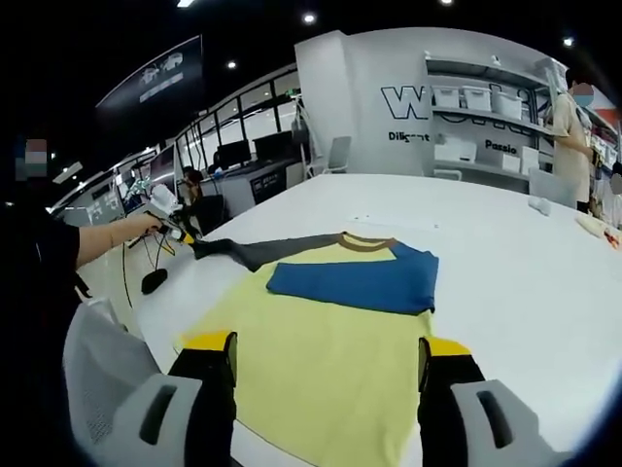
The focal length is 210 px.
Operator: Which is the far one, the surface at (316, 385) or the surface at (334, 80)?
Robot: The surface at (334, 80).
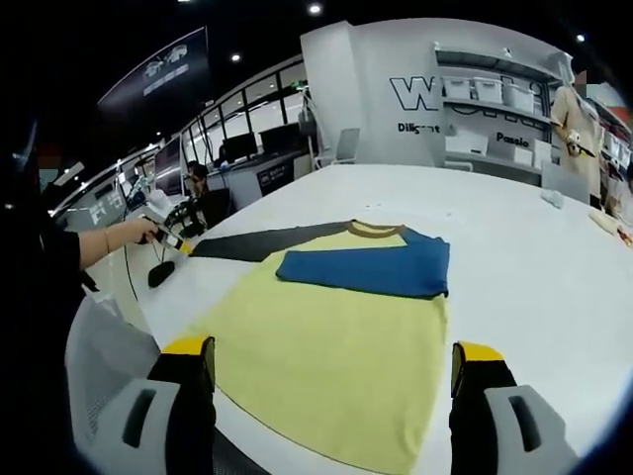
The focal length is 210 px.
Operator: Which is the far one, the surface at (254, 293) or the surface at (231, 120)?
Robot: The surface at (231, 120).
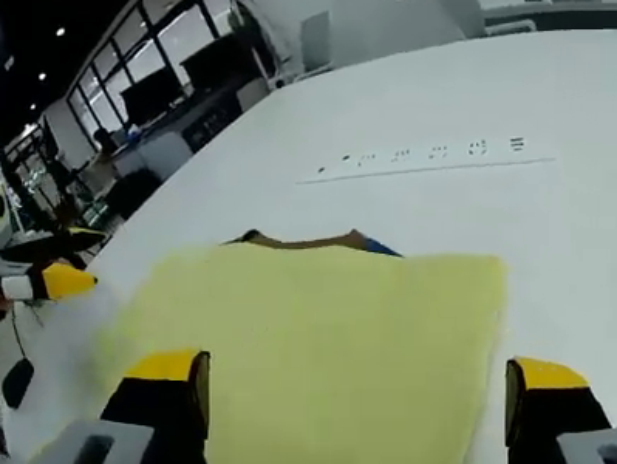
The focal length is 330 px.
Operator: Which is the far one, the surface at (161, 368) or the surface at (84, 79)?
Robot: The surface at (84, 79).
